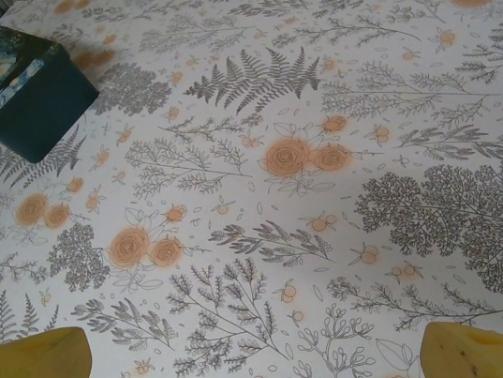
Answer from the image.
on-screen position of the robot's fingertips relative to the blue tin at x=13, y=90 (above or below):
below
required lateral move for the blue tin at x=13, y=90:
left
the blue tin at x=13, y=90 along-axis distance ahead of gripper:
34.1 cm
